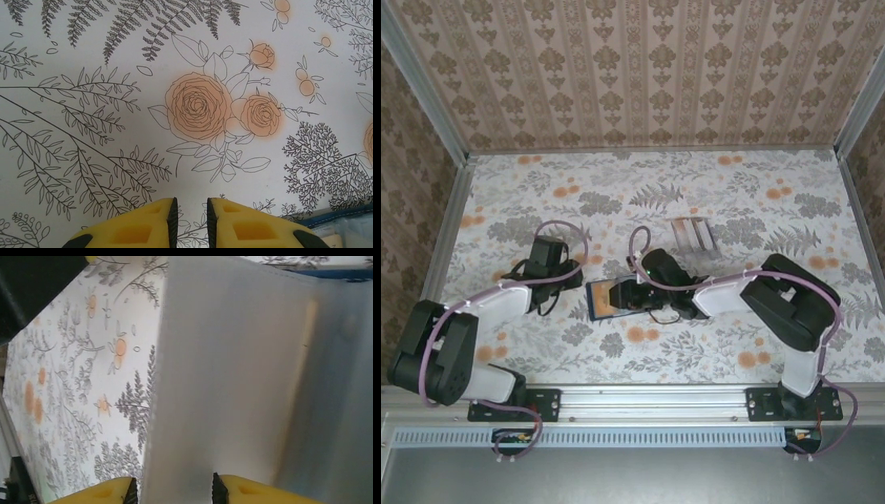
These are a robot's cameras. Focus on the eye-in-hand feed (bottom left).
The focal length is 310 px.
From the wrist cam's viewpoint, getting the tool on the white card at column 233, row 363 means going up.
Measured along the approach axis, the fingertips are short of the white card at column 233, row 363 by 1 cm.
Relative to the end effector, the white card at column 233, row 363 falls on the right.
